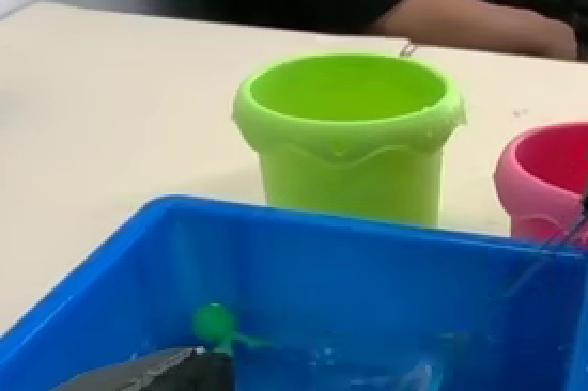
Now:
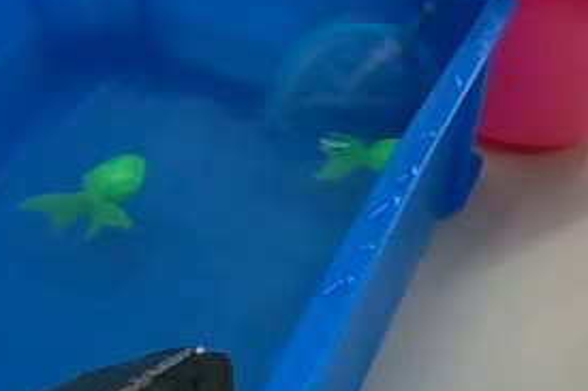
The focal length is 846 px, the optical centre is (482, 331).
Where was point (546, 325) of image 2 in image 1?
out of view
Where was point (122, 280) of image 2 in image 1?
out of view
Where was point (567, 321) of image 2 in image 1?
out of view
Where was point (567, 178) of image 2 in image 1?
out of view
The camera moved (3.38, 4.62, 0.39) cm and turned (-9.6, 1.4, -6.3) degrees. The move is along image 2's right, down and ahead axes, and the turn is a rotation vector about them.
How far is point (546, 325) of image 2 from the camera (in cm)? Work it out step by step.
Same point in image 1: out of view, so can't triangulate
Depth by eye ≈ 29.7 cm
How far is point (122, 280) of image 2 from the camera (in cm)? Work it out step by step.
Same point in image 1: out of view, so can't triangulate
Depth by eye ≈ 26.0 cm
